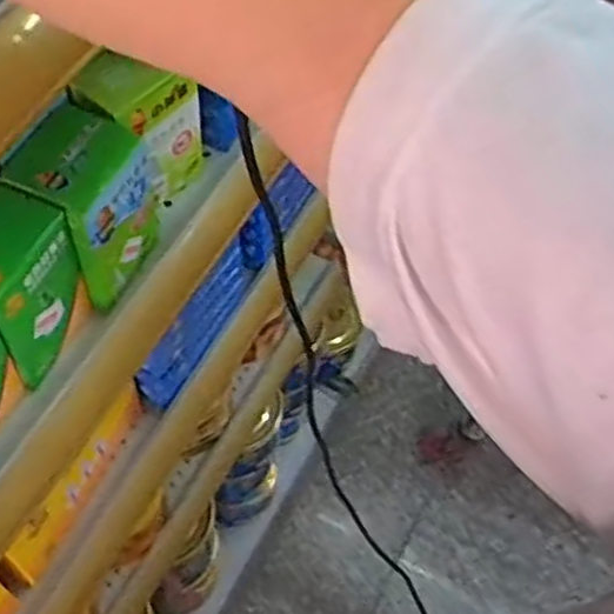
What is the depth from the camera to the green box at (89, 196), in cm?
50.5
